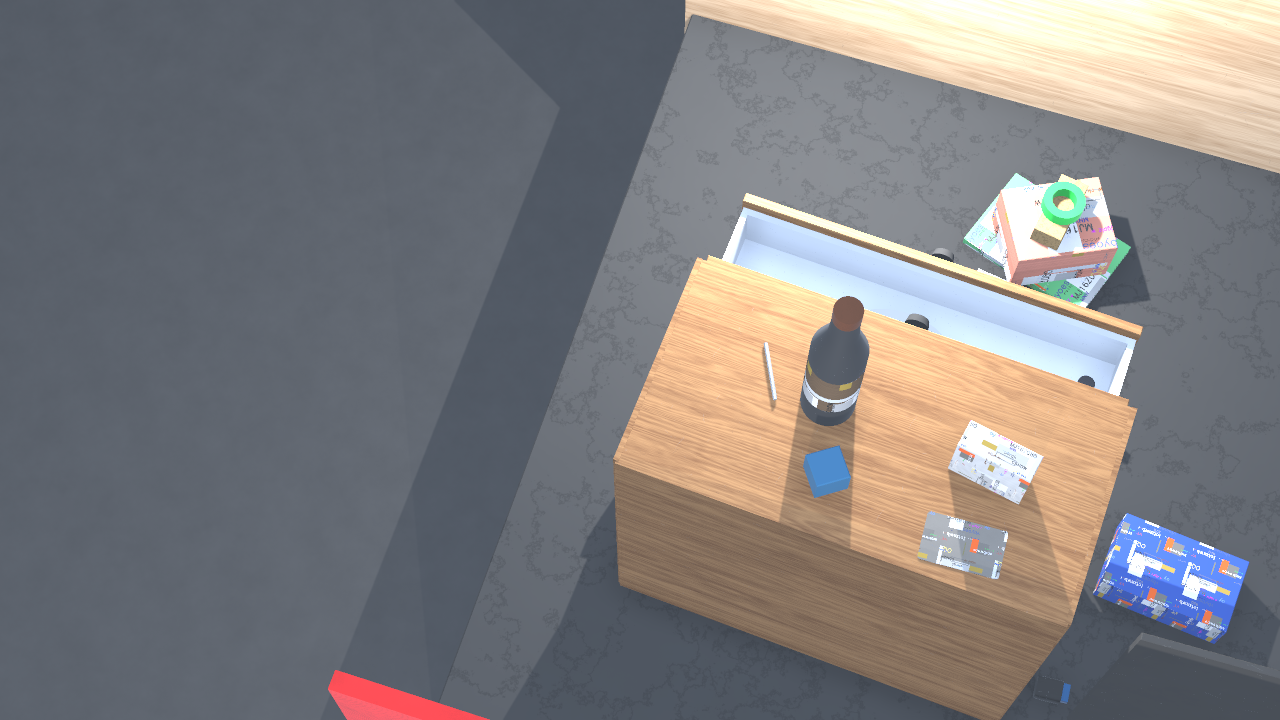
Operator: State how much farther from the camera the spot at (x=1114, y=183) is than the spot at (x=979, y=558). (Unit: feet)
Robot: 2.2 feet
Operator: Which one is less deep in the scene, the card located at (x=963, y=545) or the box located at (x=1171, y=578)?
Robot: The card
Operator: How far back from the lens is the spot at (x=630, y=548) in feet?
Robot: 7.5 feet
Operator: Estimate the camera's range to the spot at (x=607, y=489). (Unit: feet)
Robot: 8.2 feet
